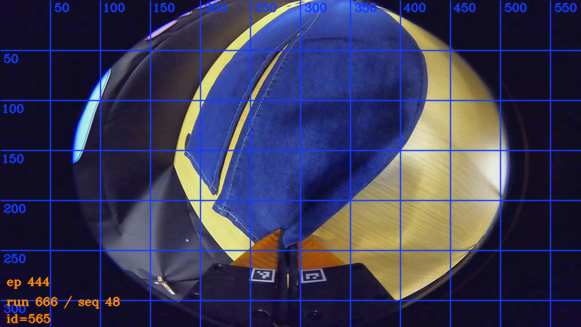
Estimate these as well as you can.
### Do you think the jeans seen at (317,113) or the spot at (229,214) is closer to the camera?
jeans seen at (317,113)

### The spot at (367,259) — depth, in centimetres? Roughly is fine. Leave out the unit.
10

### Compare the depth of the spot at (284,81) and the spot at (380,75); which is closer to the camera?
spot at (380,75)

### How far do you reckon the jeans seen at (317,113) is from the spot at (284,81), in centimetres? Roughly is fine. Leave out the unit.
7

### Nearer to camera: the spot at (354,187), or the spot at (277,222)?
spot at (354,187)

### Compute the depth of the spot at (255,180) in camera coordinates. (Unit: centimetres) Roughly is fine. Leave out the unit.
17

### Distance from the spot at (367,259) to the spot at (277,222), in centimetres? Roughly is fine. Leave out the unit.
11

